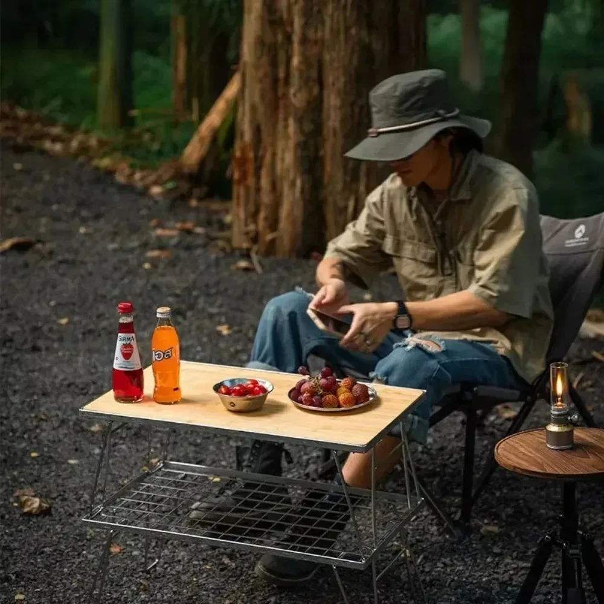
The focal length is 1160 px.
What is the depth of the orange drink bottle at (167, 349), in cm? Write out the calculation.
Edges: (164, 306), (167, 404)
Physical size ≈ 29.4 cm
Size in the image = √((167 − 164)² + (404 − 306)²) = 98 px
Distance from the camera = focal length × physical size / size in the image = 1160 × 29.4 / 98 = 348.0 cm
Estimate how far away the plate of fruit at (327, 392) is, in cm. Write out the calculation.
Edges: (287, 393), (376, 393)
Physical size ≈ 26.1 cm
Size in the image = 376 − 287 = 89 px
Distance from the camera = focal length × physical size / size in the image = 1160 × 26.1 / 89 = 340.2 cm
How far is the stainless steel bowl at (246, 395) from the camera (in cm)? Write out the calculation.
Edges: (212, 389), (273, 389)
Physical size ≈ 17.5 cm
Size in the image = 273 − 212 = 61 px
Distance from the camera = focal length × physical size / size in the image = 1160 × 17.5 / 61 = 332.8 cm
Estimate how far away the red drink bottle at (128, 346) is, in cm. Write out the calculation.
Edges: (127, 301), (127, 403)
Physical size ≈ 30.5 cm
Size in the image = 403 − 301 = 102 px
Distance from the camera = focal length × physical size / size in the image = 1160 × 30.5 / 102 = 346.9 cm
